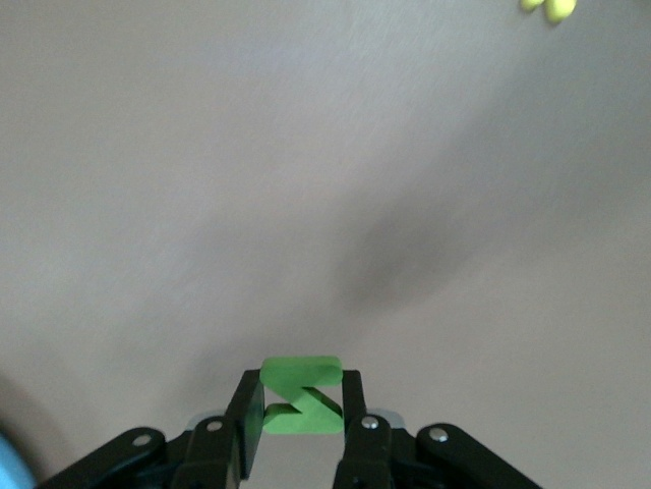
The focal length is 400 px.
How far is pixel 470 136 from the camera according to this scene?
0.633ft

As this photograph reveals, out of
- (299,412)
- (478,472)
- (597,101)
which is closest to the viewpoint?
(478,472)

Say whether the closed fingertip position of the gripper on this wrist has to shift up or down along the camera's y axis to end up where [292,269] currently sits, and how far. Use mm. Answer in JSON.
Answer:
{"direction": "up", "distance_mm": 47}

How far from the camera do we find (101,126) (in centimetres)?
19.9

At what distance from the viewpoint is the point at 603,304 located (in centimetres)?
21.0

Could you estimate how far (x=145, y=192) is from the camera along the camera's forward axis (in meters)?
0.206

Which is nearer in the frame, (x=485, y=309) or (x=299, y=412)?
(x=299, y=412)

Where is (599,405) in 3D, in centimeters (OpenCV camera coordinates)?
(15.6, 9.1, 22.3)

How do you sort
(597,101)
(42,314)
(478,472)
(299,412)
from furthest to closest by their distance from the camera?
(42,314)
(597,101)
(299,412)
(478,472)

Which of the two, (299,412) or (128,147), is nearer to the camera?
(299,412)

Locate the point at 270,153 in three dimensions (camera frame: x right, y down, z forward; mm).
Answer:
(-29, -47, 199)

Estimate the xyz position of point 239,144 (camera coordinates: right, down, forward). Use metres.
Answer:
(-0.044, -0.051, 0.198)

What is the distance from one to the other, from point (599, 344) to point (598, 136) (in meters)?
0.112

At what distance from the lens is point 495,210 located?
0.658ft

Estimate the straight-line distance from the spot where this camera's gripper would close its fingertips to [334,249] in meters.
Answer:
0.075

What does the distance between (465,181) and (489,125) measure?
0.029m

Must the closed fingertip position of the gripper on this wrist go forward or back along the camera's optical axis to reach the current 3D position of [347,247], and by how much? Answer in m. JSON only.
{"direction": "forward", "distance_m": 0.044}

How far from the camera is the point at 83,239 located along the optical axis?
0.699 ft

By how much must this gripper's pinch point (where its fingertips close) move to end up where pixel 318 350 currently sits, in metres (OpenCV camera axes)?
(0.006, -0.001, 0.059)

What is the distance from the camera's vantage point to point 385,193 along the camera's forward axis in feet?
0.659

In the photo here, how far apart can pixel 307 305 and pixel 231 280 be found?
0.044 m

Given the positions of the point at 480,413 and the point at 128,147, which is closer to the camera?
the point at 128,147

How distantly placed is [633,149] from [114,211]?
0.266 metres

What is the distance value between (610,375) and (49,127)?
0.331 meters

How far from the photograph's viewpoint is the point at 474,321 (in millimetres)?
215

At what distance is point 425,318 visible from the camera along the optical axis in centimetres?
21.5

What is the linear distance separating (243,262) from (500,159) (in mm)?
142
